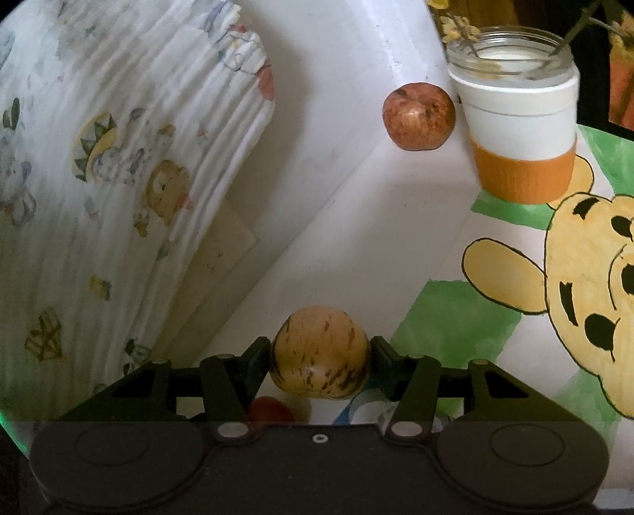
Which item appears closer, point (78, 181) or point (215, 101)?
point (78, 181)

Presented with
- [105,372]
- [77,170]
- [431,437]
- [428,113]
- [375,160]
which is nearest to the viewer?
[431,437]

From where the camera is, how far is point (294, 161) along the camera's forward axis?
8.96 inches

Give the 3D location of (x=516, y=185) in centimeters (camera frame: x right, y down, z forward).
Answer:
(12.7, -5.7, 15.6)

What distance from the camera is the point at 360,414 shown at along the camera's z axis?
14.9cm

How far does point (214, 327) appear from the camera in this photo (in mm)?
232

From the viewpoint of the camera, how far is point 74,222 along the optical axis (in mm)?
118

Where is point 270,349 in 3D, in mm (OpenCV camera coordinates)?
(-23, 35, 133)

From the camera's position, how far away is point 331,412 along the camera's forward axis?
0.516 feet

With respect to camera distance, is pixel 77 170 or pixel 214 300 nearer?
pixel 77 170

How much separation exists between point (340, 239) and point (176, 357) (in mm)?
165

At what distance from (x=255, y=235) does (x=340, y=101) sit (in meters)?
0.140

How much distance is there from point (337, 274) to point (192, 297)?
11.1 centimetres

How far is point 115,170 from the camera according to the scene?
0.116 m

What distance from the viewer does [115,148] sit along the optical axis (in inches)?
4.39

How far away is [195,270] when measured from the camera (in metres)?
0.205

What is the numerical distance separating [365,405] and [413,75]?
11.88 inches

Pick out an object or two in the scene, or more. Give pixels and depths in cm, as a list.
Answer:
- cartoon-printed curtain (119, 159): 11.5 cm
- white table (357, 246): 21.7 cm
- jar (519, 131): 12.0 cm
- bear-print cloth (535, 357): 12.0 cm
- streaked yellow fruit (321, 357): 11.9 cm
- apple (418, 117): 20.4 cm
